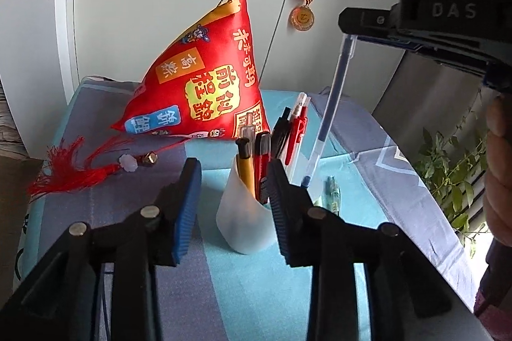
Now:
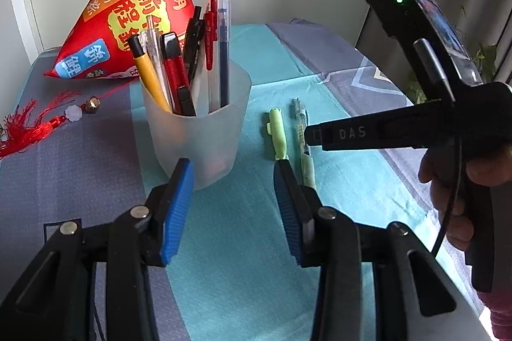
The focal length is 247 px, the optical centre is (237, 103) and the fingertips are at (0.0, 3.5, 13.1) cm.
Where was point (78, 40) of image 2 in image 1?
[151, 101]
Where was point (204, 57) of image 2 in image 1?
[284, 154]
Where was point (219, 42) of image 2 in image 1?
[300, 144]
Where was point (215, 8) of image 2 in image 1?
[303, 115]
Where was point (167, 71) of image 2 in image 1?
[256, 164]
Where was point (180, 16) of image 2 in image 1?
[249, 93]
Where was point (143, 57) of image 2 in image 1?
[248, 159]
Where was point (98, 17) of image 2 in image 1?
[175, 82]
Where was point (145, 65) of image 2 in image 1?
[248, 166]
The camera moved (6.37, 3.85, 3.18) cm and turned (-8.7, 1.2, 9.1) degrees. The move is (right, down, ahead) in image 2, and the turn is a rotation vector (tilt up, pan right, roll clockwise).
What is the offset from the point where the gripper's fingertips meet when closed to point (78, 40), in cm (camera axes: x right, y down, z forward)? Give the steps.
In image 1: (151, 101)
Lens distortion: too large to triangulate
Depth by eye: about 19.7 cm
Right of the camera: about -15.4 cm
Down from the camera: about -6.1 cm
Offset = (right, down, depth) - fingertips = (-15.4, -6.1, 19.7) - (0.0, 3.5, 13.1) = (-15.4, -9.6, 6.6) cm
If I closed now, would that point be between the fingertips? no
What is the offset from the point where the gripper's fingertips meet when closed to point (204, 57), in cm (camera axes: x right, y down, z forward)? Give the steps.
In image 1: (284, 154)
Lens distortion: small
Without the rotation = (284, 154) rotated by (8.7, -1.2, -9.1) degrees = (282, 108)
Parallax in x = 282 - 204 = 78 px
Pixels from centre = 282 - 237 = 45 px
Depth = (focal length * move right - pixels from centre * move ahead) / parallax = (247 * 6.37 - 45 * 3.18) / 78 = (1573.39 - 143.1) / 78 = 1430.29 / 78 = 18.3 cm
Right of the camera = (x - centre x) * depth / focal length = (204 - 237) * 18.3 / 247 = -2.4 cm
Down from the camera = (y - centre y) * depth / focal length = (57 - 103) * 18.3 / 247 = -3.4 cm
Offset = (right, down, depth) - fingertips = (-2.4, -3.4, 18.3) - (0.0, 3.5, 13.1) = (-2.4, -6.9, 5.2) cm
If I closed now, would that point be between the fingertips? no
